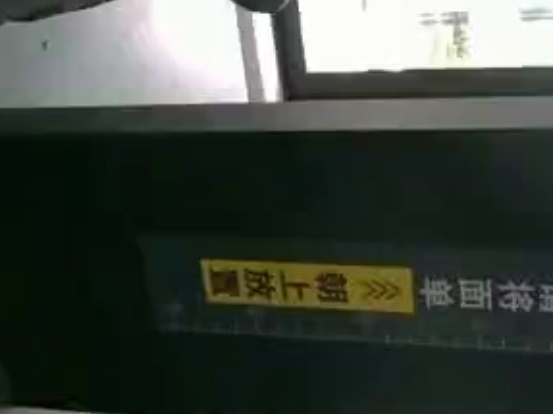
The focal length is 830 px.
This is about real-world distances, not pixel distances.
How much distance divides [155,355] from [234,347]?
0.128ft

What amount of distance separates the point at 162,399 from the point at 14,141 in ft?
0.419

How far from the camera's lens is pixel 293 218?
31.7cm

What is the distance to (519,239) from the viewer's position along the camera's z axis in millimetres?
289

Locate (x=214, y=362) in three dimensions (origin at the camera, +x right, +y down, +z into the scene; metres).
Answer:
(-0.025, 0.065, 0.361)

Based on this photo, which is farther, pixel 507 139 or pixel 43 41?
pixel 43 41

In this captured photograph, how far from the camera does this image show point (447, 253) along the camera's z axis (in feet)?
0.986

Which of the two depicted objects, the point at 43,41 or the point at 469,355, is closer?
the point at 469,355

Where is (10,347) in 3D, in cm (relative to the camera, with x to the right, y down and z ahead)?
(-11.9, 6.3, 40.0)

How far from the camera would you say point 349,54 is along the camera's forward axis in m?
2.247

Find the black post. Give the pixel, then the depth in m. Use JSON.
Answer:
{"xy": [434, 268], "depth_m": 0.305}

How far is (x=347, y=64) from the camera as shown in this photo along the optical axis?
225.7 cm

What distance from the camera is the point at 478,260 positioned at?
29.7cm

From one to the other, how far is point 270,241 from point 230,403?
83mm

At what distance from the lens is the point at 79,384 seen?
394 millimetres

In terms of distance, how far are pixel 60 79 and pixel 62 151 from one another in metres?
0.151

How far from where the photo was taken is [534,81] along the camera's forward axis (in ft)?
6.593
